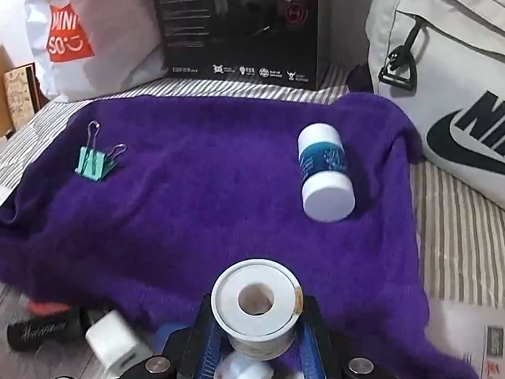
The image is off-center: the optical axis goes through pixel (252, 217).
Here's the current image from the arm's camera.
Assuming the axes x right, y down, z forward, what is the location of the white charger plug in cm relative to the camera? (-8.3, 6.6, 15.9)
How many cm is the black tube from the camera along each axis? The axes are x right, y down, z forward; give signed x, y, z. (-14.4, 7.1, 16.9)
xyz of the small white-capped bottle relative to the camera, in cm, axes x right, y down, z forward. (4.3, -3.5, 21.2)
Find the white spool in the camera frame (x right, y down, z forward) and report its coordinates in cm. (-0.1, 2.8, 10.7)
